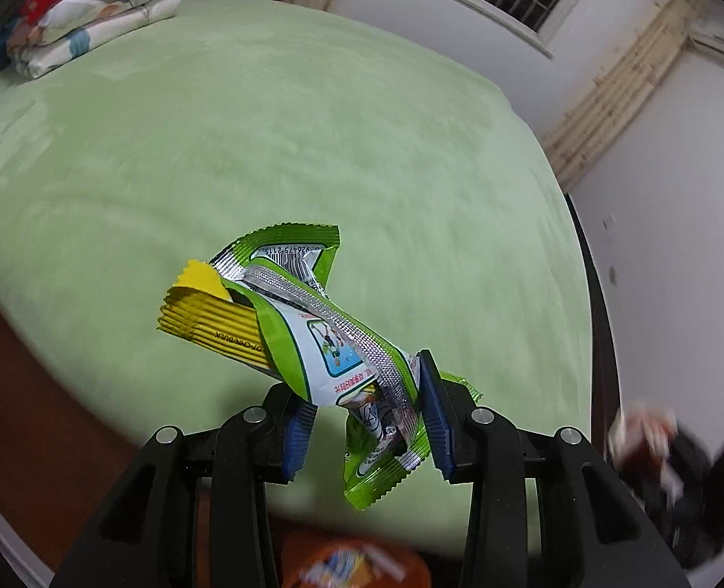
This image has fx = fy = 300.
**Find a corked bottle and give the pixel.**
I can't find the corked bottle in this picture.

**What's the camera's distance to the green wrapper seen at 320,342 (m)? Reply in plain English.**
Close to 0.087 metres.

